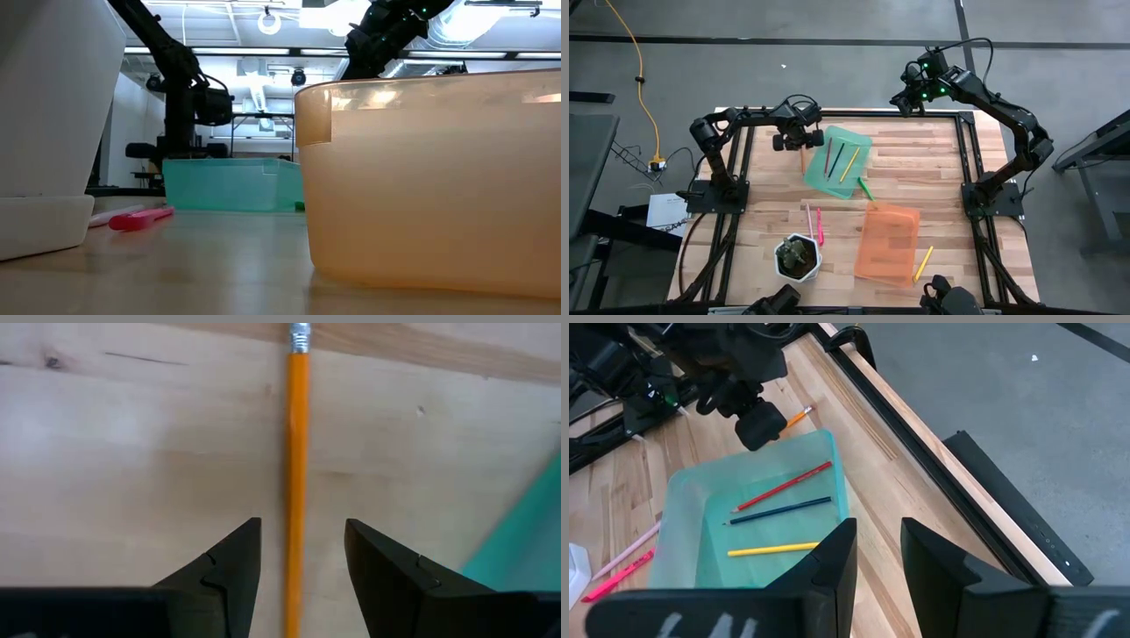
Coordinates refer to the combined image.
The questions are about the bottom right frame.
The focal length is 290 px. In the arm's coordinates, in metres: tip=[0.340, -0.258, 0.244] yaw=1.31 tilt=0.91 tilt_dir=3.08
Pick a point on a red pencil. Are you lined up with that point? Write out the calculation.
Red pencil: at (784, 486)
Spot straight below the gripper: (920, 607)
Offset right in the picture ≈ -0.187 m
Offset up in the picture ≈ 0.177 m
Picture right, in the arm's axes = (cos(yaw), sin(yaw)) = (cos(1.31), sin(1.31)) = (0.258, 0.966)
Picture up, in the arm's axes = (-sin(yaw), cos(yaw)) = (-0.966, 0.258)
Move = offset right × picture right + offset up × picture up = -0.187 × (0.258, 0.966) + 0.177 × (-0.966, 0.258) = (-0.219, -0.135) m
Goal = tip + move = (0.340, -0.258) + (-0.219, -0.135) = (0.121, -0.393) m
Length of the move = √((-0.219)² + (-0.135)²) = 0.257 m
Lined up (within 0.02 m)? 0.257 ≥ 0.02, so no
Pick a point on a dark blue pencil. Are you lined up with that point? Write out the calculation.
Dark blue pencil: at (779, 510)
Spot straight below the gripper: (920, 607)
Offset right in the picture ≈ -0.190 m
Offset up in the picture ≈ 0.138 m
Picture right, in the arm's axes = (cos(yaw), sin(yaw)) = (cos(1.31), sin(1.31)) = (0.258, 0.966)
Picture up, in the arm's axes = (-sin(yaw), cos(yaw)) = (-0.966, 0.258)
Move = offset right × picture right + offset up × picture up = -0.190 × (0.258, 0.966) + 0.138 × (-0.966, 0.258) = (-0.182, -0.148) m
Goal = tip + move = (0.340, -0.258) + (-0.182, -0.148) = (0.158, -0.406) m
Length of the move = √((-0.182)² + (-0.148)²) = 0.235 m
Lined up (within 0.02 m)? 0.235 ≥ 0.02, so no
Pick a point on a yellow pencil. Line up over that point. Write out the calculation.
Yellow pencil: at (772, 549)
Spot straight below the gripper: (920, 607)
Offset right in the picture ≈ -0.193 m
Offset up in the picture ≈ 0.079 m
Picture right, in the arm's axes = (cos(yaw), sin(yaw)) = (cos(1.31), sin(1.31)) = (0.258, 0.966)
Picture up, in the arm's axes = (-sin(yaw), cos(yaw)) = (-0.966, 0.258)
Move = offset right × picture right + offset up × picture up = -0.193 × (0.258, 0.966) + 0.079 × (-0.966, 0.258) = (-0.126, -0.166) m
Goal = tip + move = (0.340, -0.258) + (-0.126, -0.166) = (0.214, -0.424) m
Length of the move = √((-0.126)² + (-0.166)²) = 0.208 m
Lined up before moving (within 0.02 m)? 0.208 ≥ 0.02, so no
